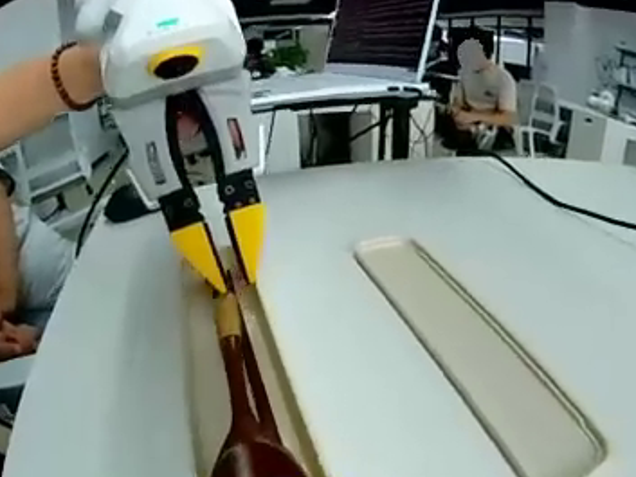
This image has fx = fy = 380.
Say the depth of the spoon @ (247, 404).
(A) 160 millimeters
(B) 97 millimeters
(A) 160 millimeters
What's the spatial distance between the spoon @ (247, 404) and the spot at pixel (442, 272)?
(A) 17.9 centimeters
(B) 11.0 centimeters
(A) 17.9 centimeters
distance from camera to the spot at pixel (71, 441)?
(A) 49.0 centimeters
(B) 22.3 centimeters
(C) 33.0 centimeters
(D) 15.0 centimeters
(D) 15.0 centimeters
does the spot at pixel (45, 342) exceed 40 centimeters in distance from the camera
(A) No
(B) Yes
(A) No
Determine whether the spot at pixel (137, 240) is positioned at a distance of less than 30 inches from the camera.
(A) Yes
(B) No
(A) Yes
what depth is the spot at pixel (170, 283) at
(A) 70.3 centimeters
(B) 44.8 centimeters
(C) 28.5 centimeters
(C) 28.5 centimeters
